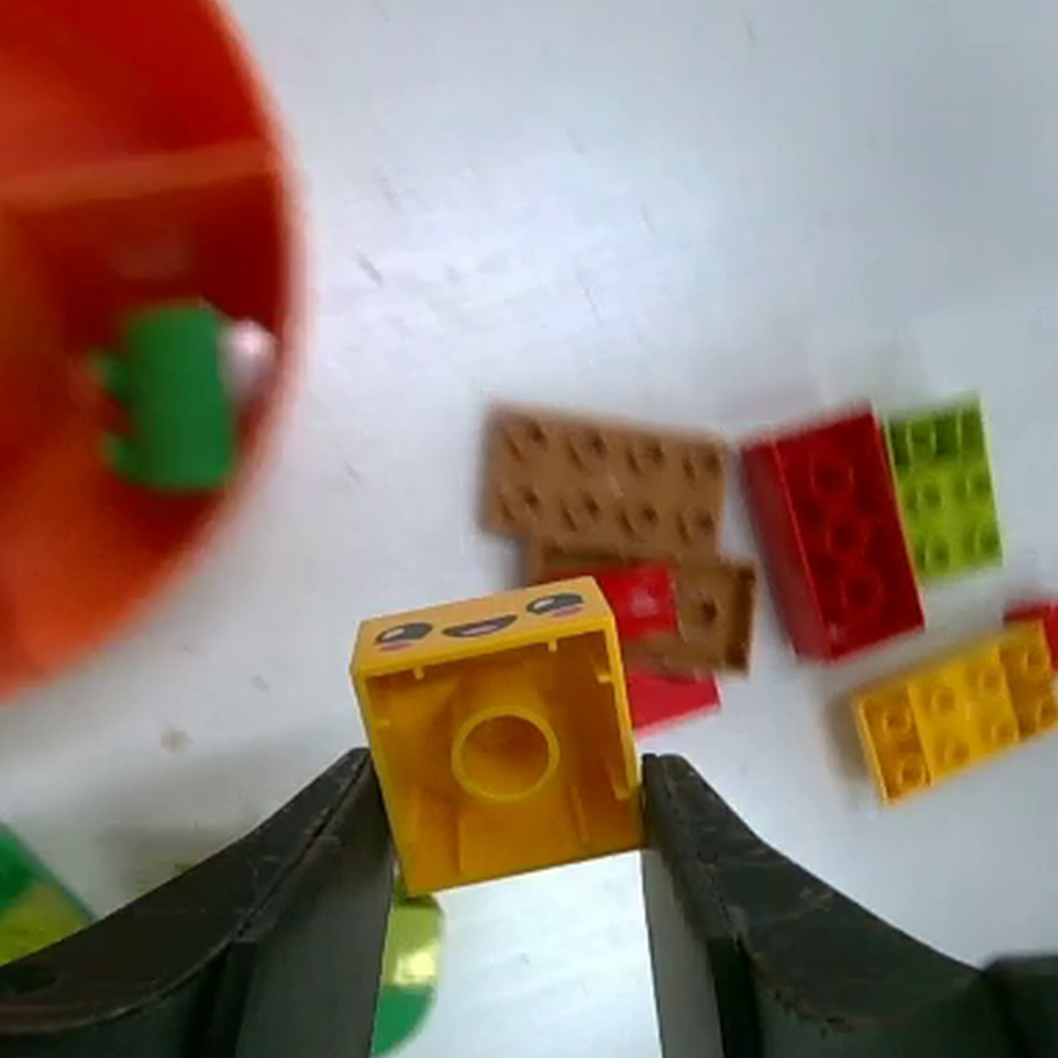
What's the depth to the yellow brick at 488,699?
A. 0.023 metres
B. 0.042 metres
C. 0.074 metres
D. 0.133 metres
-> D.
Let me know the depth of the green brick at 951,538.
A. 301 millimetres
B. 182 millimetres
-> A.
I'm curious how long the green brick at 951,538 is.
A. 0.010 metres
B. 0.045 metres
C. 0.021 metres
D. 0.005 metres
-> B.
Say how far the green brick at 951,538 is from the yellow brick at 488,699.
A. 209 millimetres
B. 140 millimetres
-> A.
